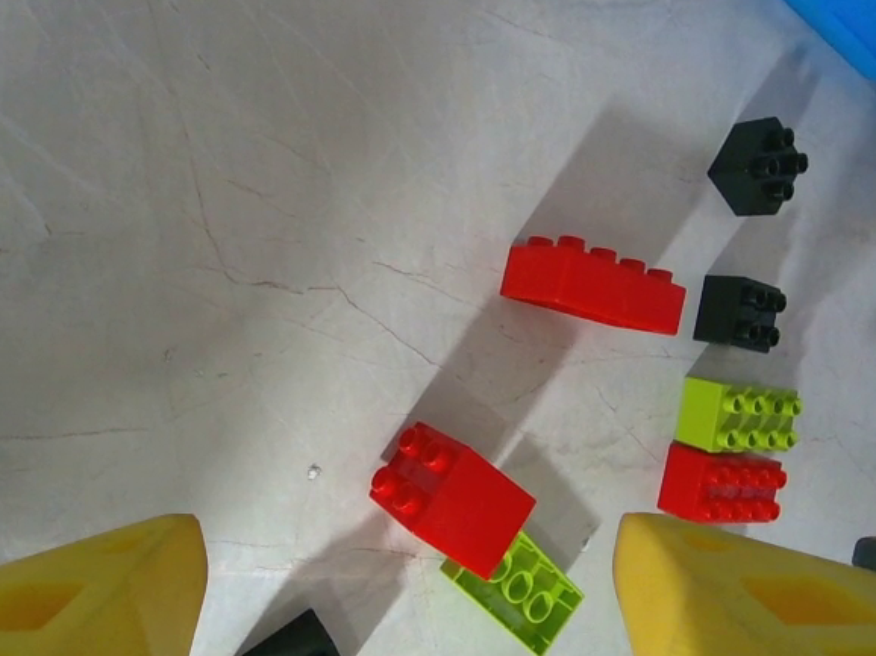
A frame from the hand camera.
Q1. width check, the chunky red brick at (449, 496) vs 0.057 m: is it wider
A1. Nope.

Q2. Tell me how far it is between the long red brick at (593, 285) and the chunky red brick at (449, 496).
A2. I get 0.086 m.

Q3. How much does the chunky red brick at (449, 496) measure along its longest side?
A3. It measures roughly 0.050 m.

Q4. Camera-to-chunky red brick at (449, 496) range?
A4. Maybe 0.184 m.

